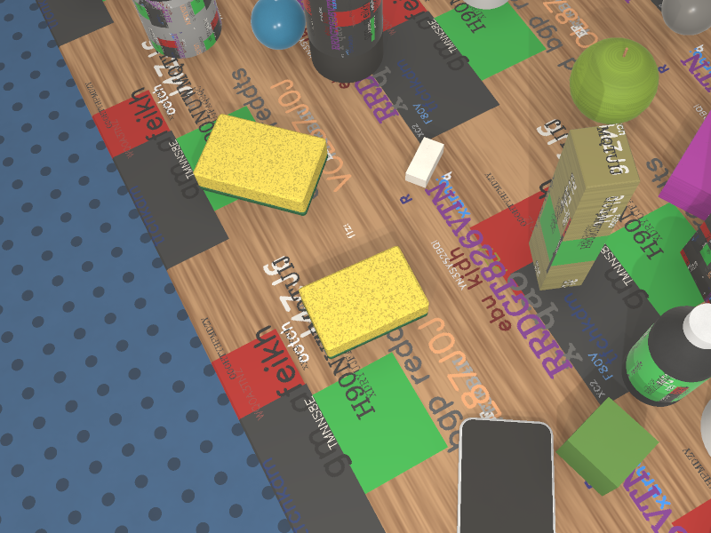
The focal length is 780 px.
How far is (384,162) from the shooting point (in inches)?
30.24

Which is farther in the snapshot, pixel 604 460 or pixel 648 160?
pixel 648 160

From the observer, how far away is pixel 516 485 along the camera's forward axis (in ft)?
2.070

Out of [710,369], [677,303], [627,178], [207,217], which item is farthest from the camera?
[207,217]

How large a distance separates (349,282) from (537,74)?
12.06 inches

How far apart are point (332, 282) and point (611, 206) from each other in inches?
9.63

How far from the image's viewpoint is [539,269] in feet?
2.291

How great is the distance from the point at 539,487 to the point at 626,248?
236 millimetres

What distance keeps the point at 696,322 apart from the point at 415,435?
0.790 feet

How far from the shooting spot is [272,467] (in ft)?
2.145

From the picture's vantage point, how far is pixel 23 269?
1480 millimetres

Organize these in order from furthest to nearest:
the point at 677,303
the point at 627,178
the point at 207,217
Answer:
the point at 207,217, the point at 677,303, the point at 627,178

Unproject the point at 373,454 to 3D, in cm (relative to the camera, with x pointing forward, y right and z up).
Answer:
(65.4, 1.5, -15.7)

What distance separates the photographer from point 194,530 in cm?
127.5

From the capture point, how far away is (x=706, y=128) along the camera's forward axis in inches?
28.32

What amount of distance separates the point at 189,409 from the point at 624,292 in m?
0.870

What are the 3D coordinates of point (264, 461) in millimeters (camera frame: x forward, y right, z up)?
(656, -76, -163)

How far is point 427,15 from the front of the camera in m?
0.839

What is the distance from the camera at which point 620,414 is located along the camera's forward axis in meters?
0.610

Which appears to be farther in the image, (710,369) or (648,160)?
(648,160)

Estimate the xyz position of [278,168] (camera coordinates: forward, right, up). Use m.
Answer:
(0.735, -0.072, 0.092)

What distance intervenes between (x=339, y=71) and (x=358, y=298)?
251mm

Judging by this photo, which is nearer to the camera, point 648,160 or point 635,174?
point 635,174
